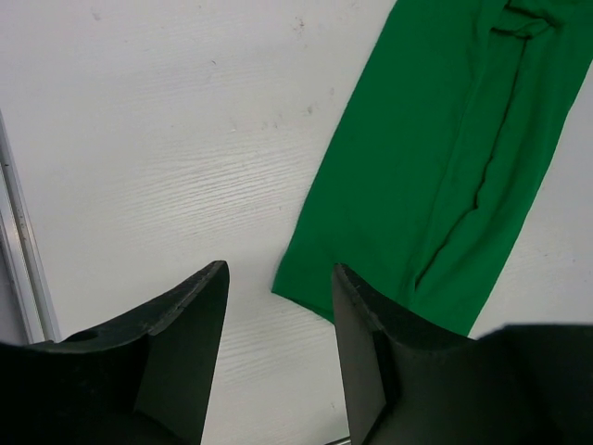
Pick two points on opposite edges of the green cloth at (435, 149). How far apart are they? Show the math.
Physical size: about 22.2 cm
Opposite edges: (345, 110), (536, 193)
Size in pixels = sqrt((536 - 345)^2 + (193 - 110)^2) = 208 px
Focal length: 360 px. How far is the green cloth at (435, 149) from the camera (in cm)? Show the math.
Distance from the camera = focal length * physical size / size in pixels = 360 * 22.2 / 208 = 38.4 cm
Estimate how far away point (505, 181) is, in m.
0.380
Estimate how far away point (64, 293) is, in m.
0.326
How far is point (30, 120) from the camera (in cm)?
32.2
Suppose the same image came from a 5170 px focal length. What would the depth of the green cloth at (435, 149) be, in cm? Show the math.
Distance from the camera = focal length * physical size / size in pixels = 5170 * 22.2 / 208 = 551.8 cm
